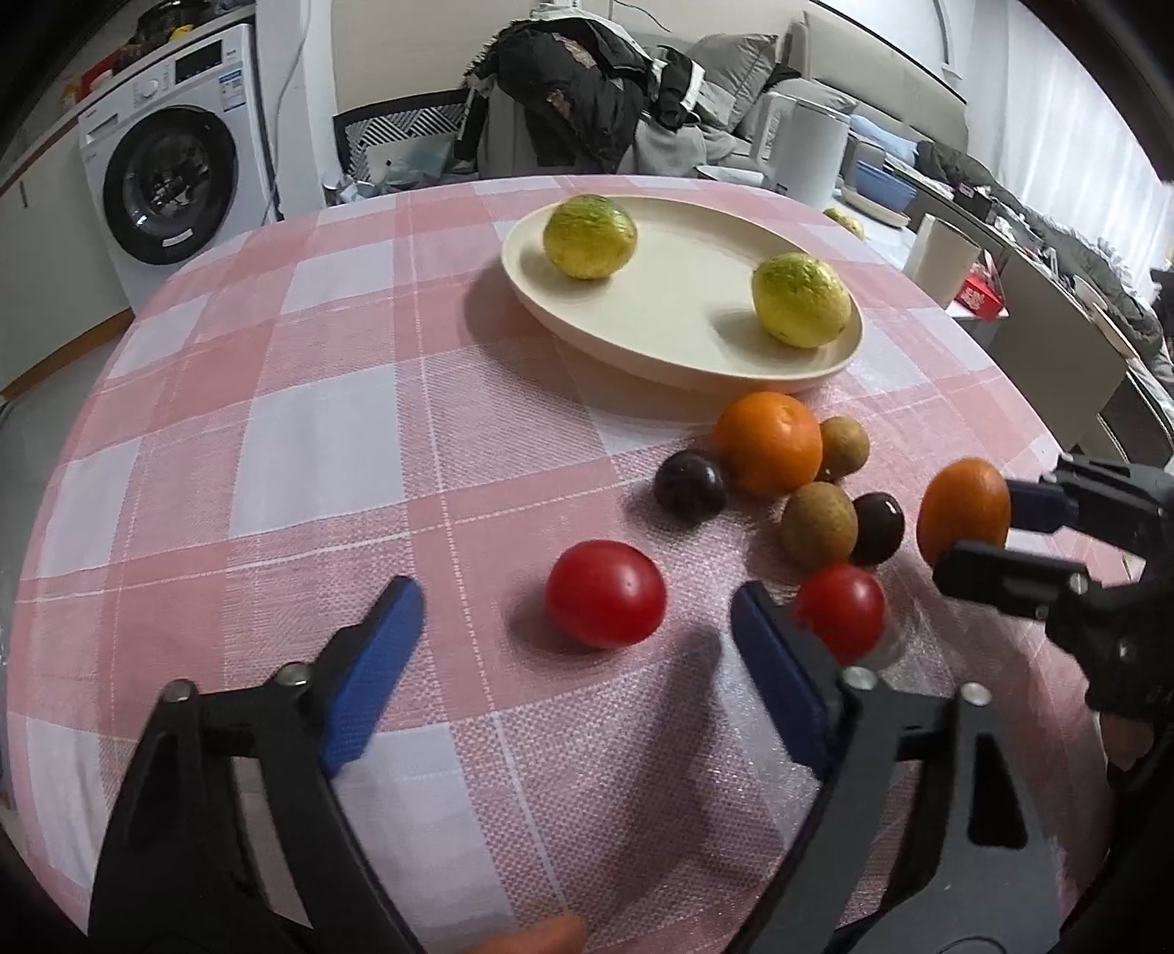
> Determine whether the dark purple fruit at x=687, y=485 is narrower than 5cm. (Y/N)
Y
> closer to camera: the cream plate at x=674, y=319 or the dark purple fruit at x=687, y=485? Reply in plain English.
Of the cream plate at x=674, y=319 and the dark purple fruit at x=687, y=485, the shallower in depth is the dark purple fruit.
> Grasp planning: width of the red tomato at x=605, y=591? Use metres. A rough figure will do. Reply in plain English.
Width-wise, the red tomato at x=605, y=591 comes in at 0.03m.
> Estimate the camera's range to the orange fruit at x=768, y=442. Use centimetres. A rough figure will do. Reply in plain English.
The estimated depth of the orange fruit at x=768, y=442 from the camera is 15cm.
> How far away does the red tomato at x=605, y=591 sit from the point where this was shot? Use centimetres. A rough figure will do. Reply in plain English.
The camera sees the red tomato at x=605, y=591 at a depth of 11cm.
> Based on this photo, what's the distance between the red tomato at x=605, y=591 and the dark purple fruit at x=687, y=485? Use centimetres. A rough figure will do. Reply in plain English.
A string stretched from the red tomato at x=605, y=591 to the dark purple fruit at x=687, y=485 would measure 5cm.
